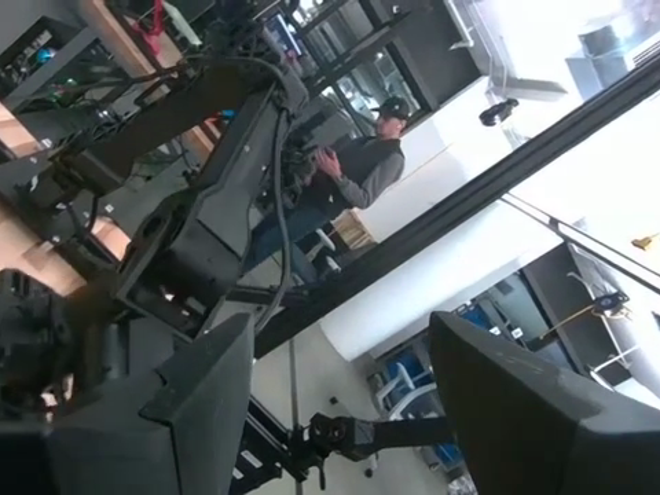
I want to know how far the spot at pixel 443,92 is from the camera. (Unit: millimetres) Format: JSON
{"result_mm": 4359}
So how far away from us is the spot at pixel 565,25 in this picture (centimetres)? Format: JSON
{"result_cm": 333.4}
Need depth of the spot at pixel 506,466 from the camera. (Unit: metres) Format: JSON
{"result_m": 0.075}
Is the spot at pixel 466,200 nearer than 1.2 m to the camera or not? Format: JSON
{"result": true}
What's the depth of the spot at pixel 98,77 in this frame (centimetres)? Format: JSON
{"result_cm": 247.4}
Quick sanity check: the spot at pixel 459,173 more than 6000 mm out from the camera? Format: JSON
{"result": false}
